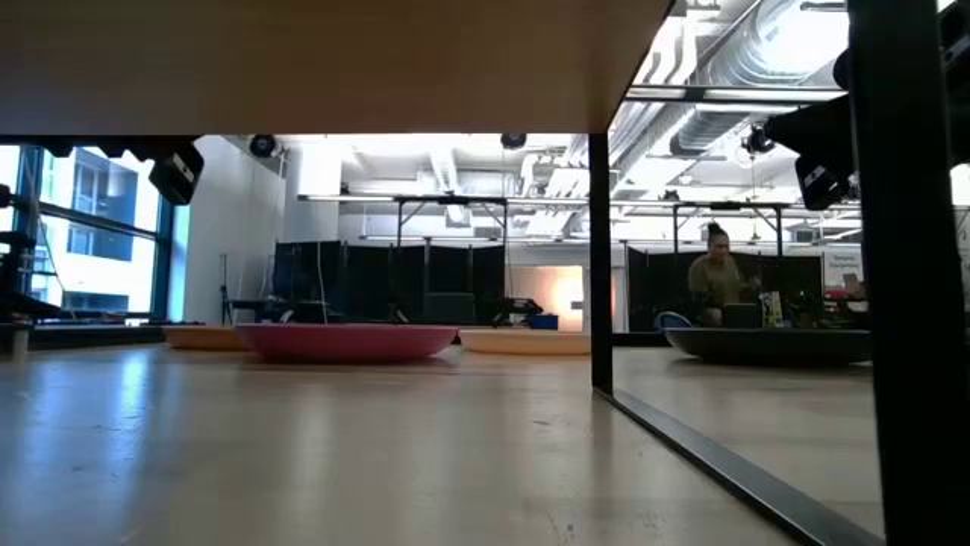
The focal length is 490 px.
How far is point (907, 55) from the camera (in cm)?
37.7
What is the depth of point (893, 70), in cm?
38.4
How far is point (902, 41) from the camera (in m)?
0.38
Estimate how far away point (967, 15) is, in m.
0.30
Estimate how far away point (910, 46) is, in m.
0.37
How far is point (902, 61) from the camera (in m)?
0.38
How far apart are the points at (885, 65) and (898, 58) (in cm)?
1.2
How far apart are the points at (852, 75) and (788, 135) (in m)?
0.10
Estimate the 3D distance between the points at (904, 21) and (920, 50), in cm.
2.5
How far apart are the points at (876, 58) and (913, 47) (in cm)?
2.4
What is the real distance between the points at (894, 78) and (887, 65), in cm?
1.1
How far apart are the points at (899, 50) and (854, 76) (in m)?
0.04
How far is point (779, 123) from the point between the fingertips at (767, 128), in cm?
0.9
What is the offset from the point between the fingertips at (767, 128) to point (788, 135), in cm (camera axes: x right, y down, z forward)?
1.2, 0.8, -0.7
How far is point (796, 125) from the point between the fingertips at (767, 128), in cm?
1.9
